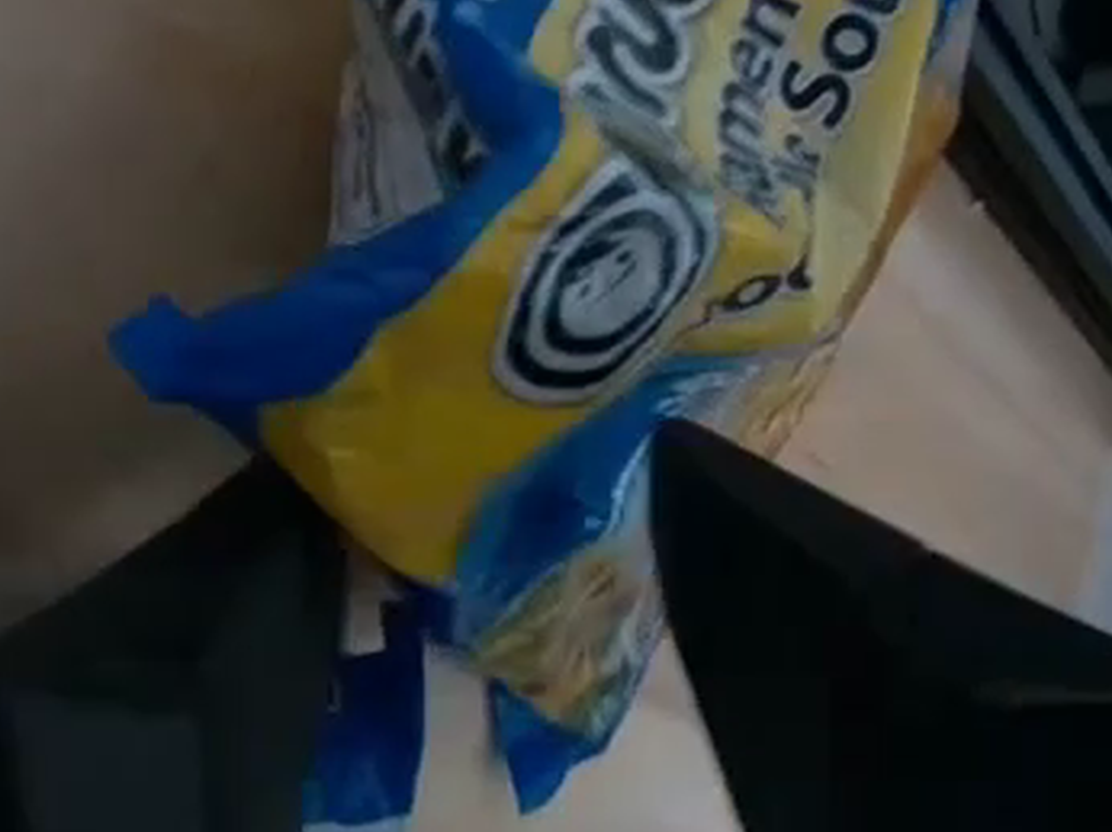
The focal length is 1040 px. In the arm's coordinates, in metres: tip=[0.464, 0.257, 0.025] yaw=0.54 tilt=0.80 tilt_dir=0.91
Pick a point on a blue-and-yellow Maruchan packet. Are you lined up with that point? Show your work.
Blue-and-yellow Maruchan packet: at (631, 248)
Spot straight below the gripper: (508, 470)
Gap right in the image: about -0.015 m, after correcting for the viewing angle (in raw pixels, the point is right of the landing spot)
Gap up in the image: about 0.024 m
Image right, in the arm's axes = (cos(yaw), sin(yaw)) = (cos(0.54), sin(0.54)) = (0.858, 0.514)
Image up, in the arm's axes = (-sin(yaw), cos(yaw)) = (-0.514, 0.858)
Move = gap right * image right + gap up * image up = -0.015 * (0.858, 0.514) + 0.024 * (-0.514, 0.858) = (-0.025, 0.013) m
Target = tip + move = (0.464, 0.257) + (-0.025, 0.013) = (0.439, 0.270) m
Length of the move = sqrt((-0.025)^2 + 0.013^2) = 0.028 m
Lined up (within 0.02 m)? 0.028 >= 0.02, so no
